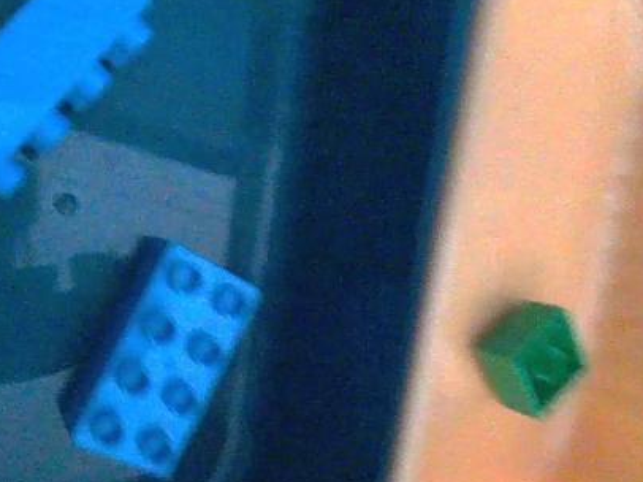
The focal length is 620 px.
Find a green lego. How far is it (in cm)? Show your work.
Position in the image: (529, 354)
Edges: (496, 392), (569, 319)
Size in pixels = √((569 - 496)² + (392 - 319)²) = 103 px
Real size ≈ 3.9 cm
Distance from the camera = focal length × real size / size in pixels = 620 × 3.9 / 103 = 23.5 cm
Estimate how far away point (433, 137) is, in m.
0.152
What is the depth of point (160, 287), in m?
0.174
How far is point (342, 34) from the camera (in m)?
0.185
